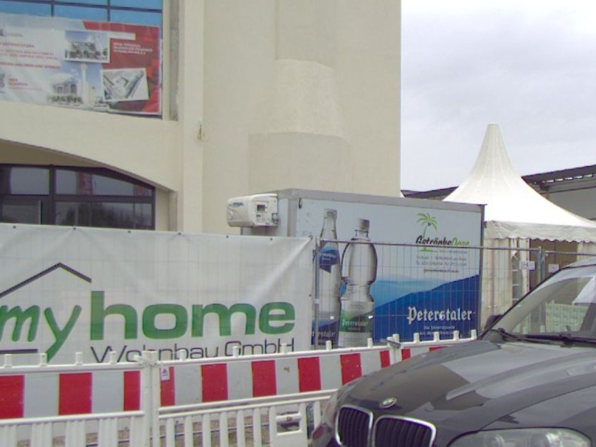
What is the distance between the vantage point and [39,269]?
20.4 feet

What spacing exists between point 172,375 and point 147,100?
1084 centimetres

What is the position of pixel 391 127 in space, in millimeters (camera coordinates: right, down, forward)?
(2290, -2227, 17833)

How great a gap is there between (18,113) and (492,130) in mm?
12179

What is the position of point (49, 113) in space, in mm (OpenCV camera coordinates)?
(-4450, -1876, 13447)

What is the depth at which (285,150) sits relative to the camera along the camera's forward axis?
15.6 metres

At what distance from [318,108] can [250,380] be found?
11348 mm

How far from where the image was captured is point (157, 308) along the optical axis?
6.71 metres

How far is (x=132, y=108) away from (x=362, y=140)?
5.47m

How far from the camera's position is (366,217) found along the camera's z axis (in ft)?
31.1

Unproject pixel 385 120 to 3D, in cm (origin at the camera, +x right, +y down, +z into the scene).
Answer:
(215, -239, 1778)

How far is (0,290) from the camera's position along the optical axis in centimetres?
604

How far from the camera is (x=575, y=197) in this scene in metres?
24.0

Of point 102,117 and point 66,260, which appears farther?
point 102,117

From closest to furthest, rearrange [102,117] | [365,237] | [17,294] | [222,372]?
1. [222,372]
2. [17,294]
3. [365,237]
4. [102,117]

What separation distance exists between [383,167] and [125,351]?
1198cm

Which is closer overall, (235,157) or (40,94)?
(40,94)

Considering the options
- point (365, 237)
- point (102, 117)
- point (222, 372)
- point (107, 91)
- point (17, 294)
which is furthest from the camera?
point (107, 91)

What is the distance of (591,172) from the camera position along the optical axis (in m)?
23.5

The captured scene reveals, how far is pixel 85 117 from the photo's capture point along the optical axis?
541 inches

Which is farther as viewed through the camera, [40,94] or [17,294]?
[40,94]

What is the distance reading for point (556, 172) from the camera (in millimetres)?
24534

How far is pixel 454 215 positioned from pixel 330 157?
6255 mm
